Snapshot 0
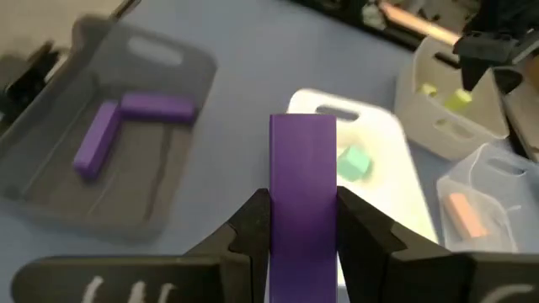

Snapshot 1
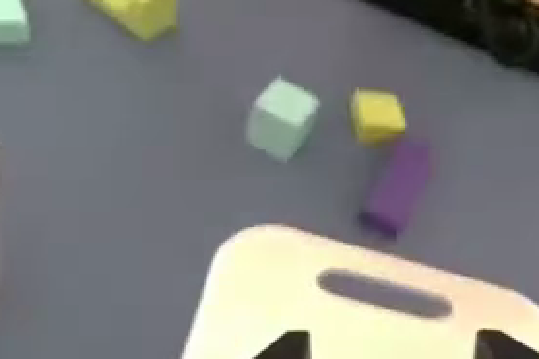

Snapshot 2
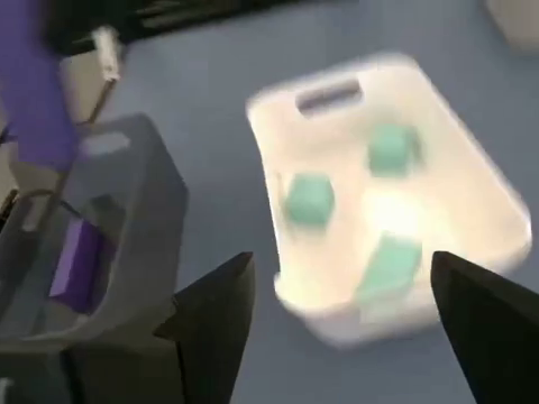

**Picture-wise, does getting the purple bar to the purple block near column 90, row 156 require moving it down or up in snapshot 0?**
down

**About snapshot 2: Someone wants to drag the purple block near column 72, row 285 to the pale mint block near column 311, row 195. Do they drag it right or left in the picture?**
right

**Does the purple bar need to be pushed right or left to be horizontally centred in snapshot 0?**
right

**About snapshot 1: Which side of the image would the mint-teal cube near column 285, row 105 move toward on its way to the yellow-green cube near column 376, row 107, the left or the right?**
right

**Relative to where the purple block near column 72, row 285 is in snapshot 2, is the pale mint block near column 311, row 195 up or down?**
up

